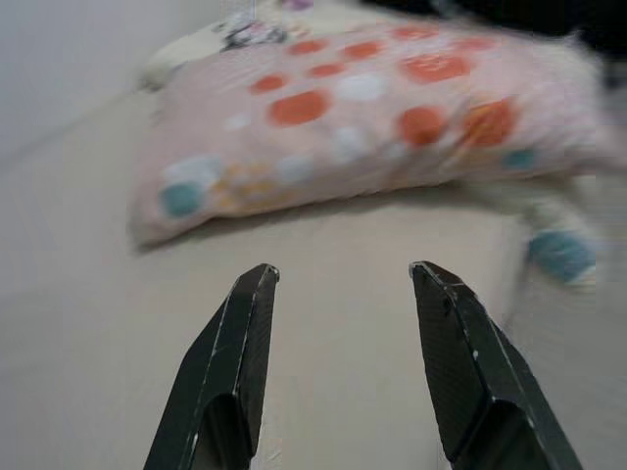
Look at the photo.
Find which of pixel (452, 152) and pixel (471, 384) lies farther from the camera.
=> Pixel (452, 152).
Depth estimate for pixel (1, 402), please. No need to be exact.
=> About 434 mm.
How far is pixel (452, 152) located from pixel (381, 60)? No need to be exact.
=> About 164 mm.
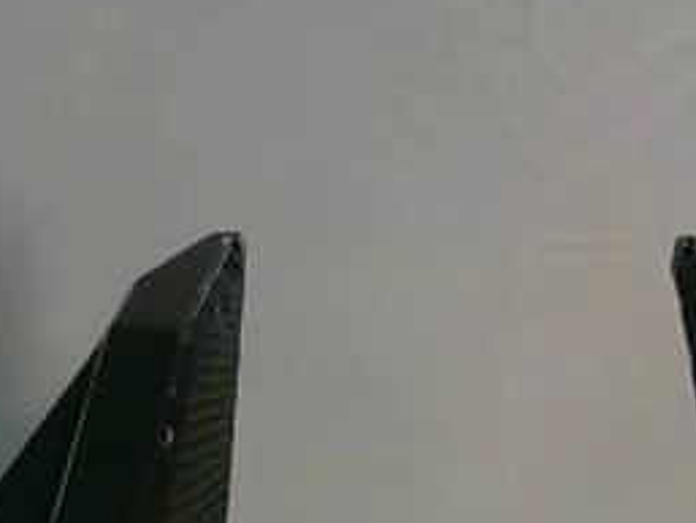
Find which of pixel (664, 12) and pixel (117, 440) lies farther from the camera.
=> Pixel (664, 12).
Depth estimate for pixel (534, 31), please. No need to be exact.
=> About 366 mm.
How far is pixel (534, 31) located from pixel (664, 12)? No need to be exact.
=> About 44 mm.
